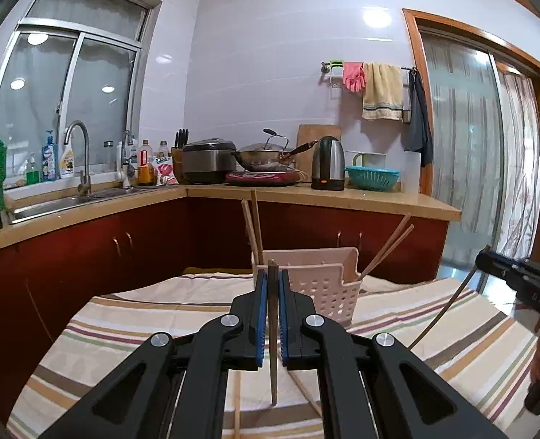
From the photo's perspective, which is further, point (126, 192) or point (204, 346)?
point (126, 192)

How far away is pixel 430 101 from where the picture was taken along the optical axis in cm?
92.0

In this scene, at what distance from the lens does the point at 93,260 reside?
1.813 feet

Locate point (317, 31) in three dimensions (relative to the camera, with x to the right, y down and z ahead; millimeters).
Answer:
(309, -1255, 1077)

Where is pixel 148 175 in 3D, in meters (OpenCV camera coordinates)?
(-0.702, -0.252, 1.142)

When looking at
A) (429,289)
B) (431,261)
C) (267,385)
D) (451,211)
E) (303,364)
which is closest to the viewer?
(303,364)

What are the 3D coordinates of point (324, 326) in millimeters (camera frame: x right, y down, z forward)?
(20, 39, 73)

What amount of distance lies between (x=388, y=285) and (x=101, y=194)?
3.775ft

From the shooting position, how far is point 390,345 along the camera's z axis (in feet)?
0.195

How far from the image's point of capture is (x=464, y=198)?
1.153 m

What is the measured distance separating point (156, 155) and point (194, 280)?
0.947 metres

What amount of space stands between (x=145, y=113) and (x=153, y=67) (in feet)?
1.238

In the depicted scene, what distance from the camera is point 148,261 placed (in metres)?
0.795

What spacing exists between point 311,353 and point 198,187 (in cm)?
100.9

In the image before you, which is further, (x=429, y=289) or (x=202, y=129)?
(x=202, y=129)

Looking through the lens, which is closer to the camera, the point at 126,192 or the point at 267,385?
the point at 267,385

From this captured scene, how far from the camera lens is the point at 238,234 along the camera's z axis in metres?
0.933

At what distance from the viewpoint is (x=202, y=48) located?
1.410 metres

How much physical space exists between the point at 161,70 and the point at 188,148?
2.818 feet

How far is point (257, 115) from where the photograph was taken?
137.5 cm

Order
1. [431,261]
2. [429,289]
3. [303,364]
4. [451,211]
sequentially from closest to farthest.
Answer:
[303,364] < [429,289] < [451,211] < [431,261]

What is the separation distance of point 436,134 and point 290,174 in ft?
3.694

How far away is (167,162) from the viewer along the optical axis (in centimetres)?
117.5
